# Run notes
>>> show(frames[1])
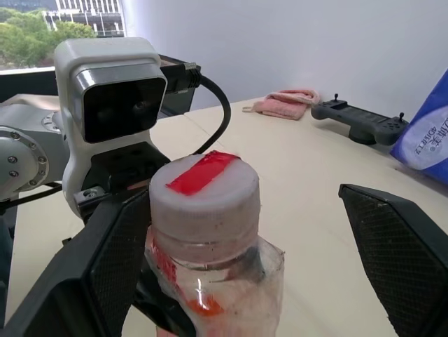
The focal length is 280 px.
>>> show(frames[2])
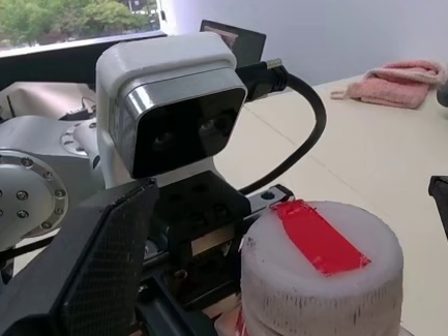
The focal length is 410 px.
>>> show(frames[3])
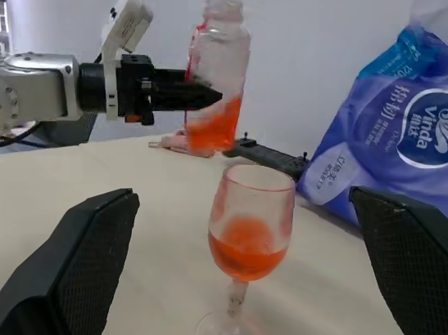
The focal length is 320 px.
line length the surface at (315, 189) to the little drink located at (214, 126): 296 mm.
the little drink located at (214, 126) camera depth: 351 mm.
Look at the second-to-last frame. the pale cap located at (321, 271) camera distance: 87 mm.
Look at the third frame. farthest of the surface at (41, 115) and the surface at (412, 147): The surface at (412, 147).
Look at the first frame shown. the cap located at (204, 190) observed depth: 90 mm.
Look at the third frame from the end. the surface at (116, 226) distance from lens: 69 mm.
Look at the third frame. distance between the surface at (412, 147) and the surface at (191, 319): 418 mm.
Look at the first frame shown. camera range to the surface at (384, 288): 75 mm.
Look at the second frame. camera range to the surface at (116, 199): 84 mm.
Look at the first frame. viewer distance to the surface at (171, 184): 93 mm.
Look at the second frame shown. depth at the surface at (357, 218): 102 mm.
